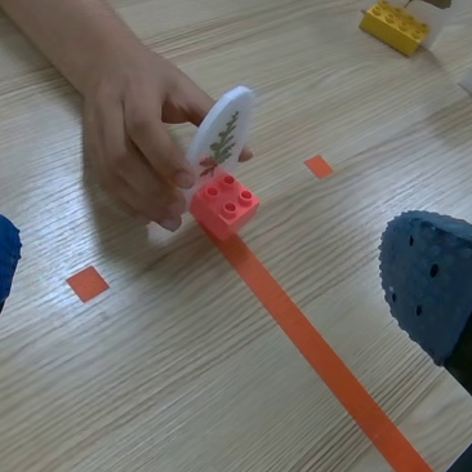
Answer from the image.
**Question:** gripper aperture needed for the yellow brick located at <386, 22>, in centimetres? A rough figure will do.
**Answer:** Approx. 4 centimetres.

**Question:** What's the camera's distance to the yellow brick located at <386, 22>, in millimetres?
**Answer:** Approx. 529 millimetres.

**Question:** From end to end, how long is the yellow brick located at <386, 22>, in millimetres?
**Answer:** Approx. 64 millimetres.

